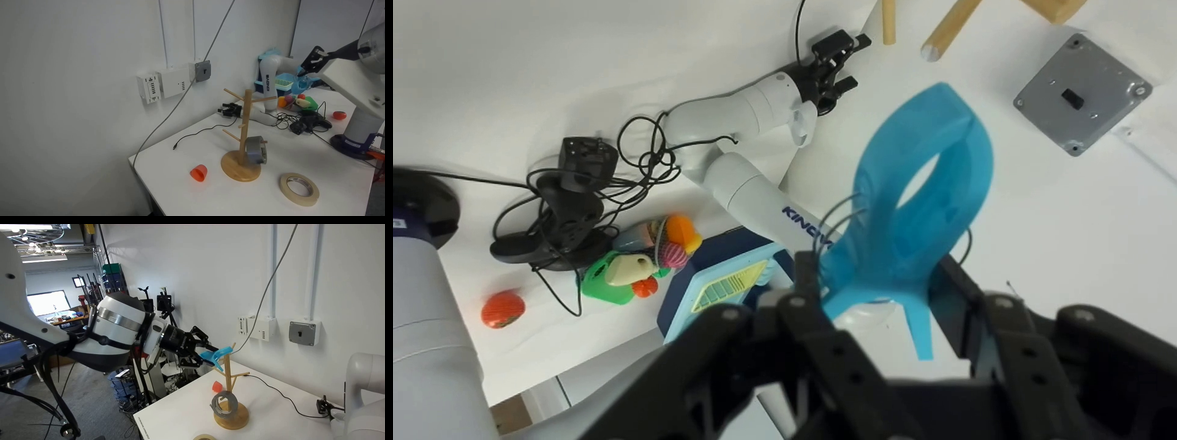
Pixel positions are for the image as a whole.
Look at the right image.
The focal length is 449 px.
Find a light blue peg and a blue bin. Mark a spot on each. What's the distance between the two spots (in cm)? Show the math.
Light blue peg: at (882, 257), depth ~ 15.0 cm
Blue bin: at (700, 287), depth ~ 99.1 cm
Gap across the image ~ 26.0 cm
Depth gap = 99.1 - 15.0 = 84.1 cm
Straight-line distance = sqrt(gap across the image**2 + depth gap**2) = sqrt(26.0**2 + 84.1**2) = 88.0 cm
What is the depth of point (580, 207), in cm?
62.0
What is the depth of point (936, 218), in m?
0.14
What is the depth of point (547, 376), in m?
1.14
